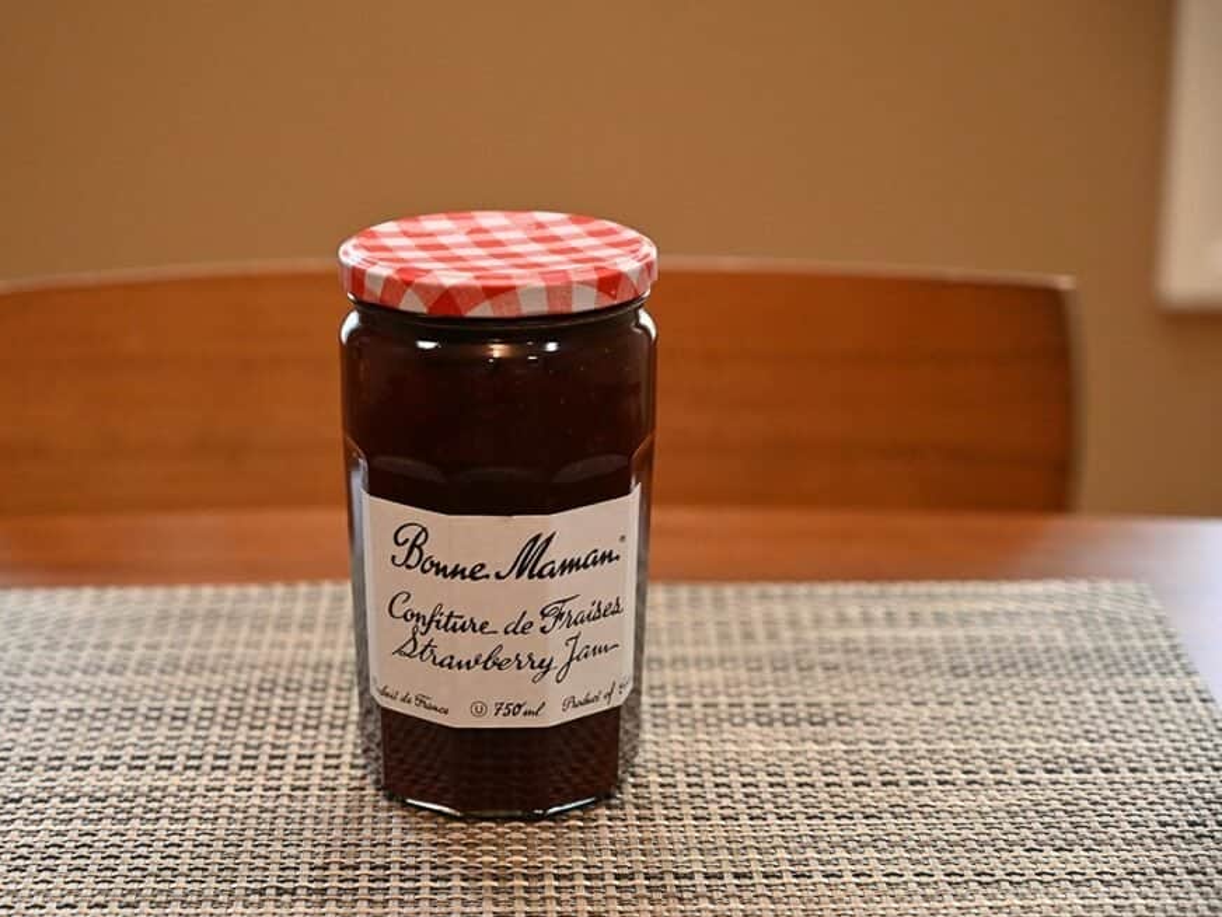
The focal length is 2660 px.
how far apart the jar label at x=500, y=613 and the wooden chair at x=723, y=390
Measure in centimeters. Tell me briefly.
Somewhere around 42.5 cm.

The wooden chair at x=723, y=390 and the red checkered lid: which is further from the camera? Tell me briefly.
The wooden chair is further away.

How far is the red checkered lid at x=498, y=262 located from the jar of strawberry jam at x=499, y=504, in centimeters? Tell me briefly.
roughly 6.4 cm

How far is the jar base from me, looking through this camera, in centimeters? Tell me briefly.
75.1 cm from the camera.

Who's farther from the camera here, point x=1029, y=361 or point x=984, y=764? Tell me briefly.
My answer is point x=1029, y=361.

whats closer to the camera the jar label at x=500, y=613 or point x=72, y=396
Tell me briefly.
Looks like the jar label at x=500, y=613.

Give me the depth of the jar of strawberry jam at x=499, y=504. Measure in centimeters. Tell me briefly.
The camera is 71.0 cm from the jar of strawberry jam at x=499, y=504.

